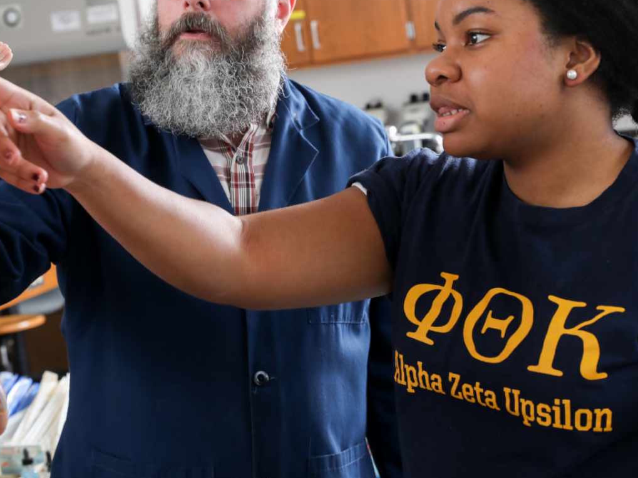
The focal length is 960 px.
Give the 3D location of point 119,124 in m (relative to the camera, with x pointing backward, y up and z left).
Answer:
(-1.30, 0.16, 0.27)

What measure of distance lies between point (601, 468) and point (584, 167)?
31cm

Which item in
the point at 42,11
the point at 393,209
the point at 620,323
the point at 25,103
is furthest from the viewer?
the point at 42,11

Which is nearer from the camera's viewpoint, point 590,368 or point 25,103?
point 25,103

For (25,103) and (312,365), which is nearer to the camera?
(25,103)

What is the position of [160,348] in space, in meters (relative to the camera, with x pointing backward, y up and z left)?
(-1.21, -0.14, 0.20)

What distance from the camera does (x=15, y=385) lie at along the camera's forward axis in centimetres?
197

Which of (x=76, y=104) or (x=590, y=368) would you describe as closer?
(x=590, y=368)

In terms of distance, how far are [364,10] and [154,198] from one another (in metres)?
3.95

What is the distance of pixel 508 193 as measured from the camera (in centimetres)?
108

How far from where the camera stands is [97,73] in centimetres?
448

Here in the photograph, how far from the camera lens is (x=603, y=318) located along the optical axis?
0.94 metres

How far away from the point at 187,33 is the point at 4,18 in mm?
3407

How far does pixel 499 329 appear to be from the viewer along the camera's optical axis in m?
0.99

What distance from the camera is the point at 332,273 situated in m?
1.12

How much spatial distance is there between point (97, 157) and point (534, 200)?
0.48 meters

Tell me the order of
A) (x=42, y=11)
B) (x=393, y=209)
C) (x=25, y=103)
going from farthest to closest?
(x=42, y=11), (x=393, y=209), (x=25, y=103)

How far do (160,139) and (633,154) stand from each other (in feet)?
2.02

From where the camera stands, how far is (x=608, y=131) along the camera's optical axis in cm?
105

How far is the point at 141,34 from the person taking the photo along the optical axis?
54.4 inches

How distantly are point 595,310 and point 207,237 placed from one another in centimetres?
39

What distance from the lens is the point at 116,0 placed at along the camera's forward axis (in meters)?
4.22

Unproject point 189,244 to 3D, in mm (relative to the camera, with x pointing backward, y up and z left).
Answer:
(-977, -6, 133)
